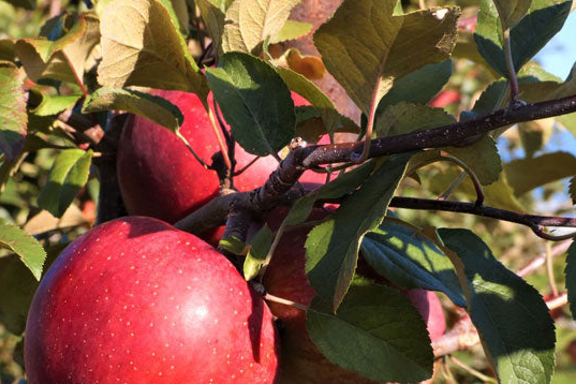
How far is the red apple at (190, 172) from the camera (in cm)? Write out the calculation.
Opposite edges: (116, 160), (277, 160)
Actual span ~ 13.8 cm
Apparent span = 277 - 116 = 161 px
Focal length ~ 820 px
Distance from the camera = focal length * actual span / apparent span = 820 * 13.8 / 161 = 70.3 cm
